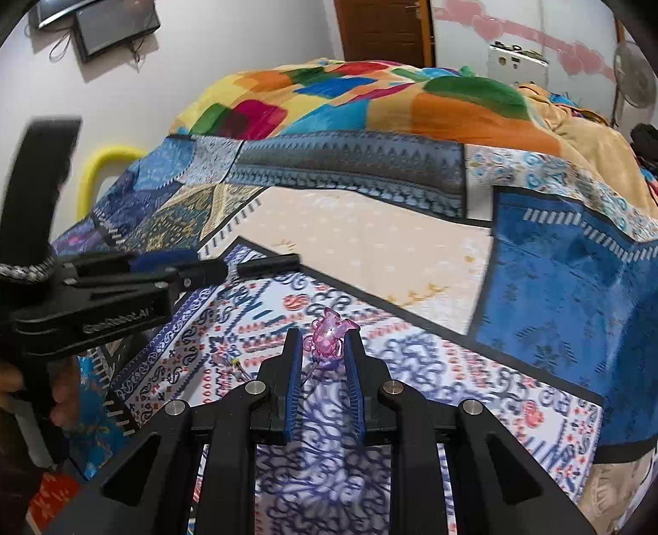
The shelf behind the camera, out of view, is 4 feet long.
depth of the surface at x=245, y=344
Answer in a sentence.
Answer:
The surface at x=245, y=344 sits 153 mm from the camera.
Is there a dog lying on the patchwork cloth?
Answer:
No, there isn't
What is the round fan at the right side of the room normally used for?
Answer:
Moving air to cool people
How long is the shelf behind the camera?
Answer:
The shelf behind the camera is 4 feet long.
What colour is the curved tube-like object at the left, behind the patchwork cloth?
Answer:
Yellow
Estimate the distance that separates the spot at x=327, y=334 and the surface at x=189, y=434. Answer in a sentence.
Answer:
A string stretched from the spot at x=327, y=334 to the surface at x=189, y=434 would measure 99 mm.
